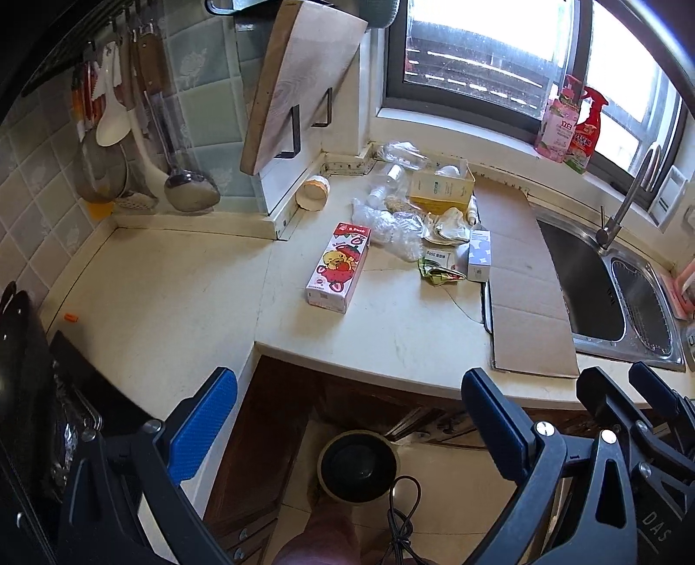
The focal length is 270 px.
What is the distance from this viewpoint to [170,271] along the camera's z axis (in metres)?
0.400

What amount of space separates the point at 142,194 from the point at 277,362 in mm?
395

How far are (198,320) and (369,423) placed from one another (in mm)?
515

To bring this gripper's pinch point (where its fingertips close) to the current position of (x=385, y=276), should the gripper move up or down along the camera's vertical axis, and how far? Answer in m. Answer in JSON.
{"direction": "up", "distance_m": 0.061}

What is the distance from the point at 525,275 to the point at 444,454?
0.774 meters

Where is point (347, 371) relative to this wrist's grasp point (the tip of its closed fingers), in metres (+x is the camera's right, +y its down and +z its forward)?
(0.001, 0.057, 0.182)

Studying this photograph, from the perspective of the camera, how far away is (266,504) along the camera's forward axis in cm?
54.7

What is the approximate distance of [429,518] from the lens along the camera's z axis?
0.680 metres

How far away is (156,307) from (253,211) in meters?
0.227

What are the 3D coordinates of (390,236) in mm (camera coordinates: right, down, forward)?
(65, -88, 391)

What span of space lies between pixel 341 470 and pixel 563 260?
38.47 inches

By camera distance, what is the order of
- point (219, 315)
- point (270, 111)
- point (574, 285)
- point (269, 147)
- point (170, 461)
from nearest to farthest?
point (170, 461) < point (270, 111) < point (269, 147) < point (219, 315) < point (574, 285)

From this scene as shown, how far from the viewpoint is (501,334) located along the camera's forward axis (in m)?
0.319

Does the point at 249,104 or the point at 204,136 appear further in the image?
the point at 204,136

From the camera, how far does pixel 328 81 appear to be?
1.099 feet

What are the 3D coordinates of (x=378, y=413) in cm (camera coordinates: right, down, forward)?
(6.7, 24.5, 51.5)

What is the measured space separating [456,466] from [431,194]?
0.934 metres

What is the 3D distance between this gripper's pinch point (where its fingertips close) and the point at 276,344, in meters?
0.214

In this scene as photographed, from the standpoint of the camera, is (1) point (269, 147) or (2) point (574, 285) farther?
(2) point (574, 285)

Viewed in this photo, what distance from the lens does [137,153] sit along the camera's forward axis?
0.275m

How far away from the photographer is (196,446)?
0.072 metres

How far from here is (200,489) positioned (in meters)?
0.214

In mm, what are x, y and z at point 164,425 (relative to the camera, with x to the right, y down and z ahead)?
(-60, 43, 66)

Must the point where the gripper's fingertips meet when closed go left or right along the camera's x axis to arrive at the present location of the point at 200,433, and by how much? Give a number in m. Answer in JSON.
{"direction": "left", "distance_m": 0.052}

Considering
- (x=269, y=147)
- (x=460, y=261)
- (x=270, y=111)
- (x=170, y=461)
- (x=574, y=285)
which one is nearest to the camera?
(x=170, y=461)

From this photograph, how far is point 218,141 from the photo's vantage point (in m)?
0.306

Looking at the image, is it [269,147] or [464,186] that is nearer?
[269,147]
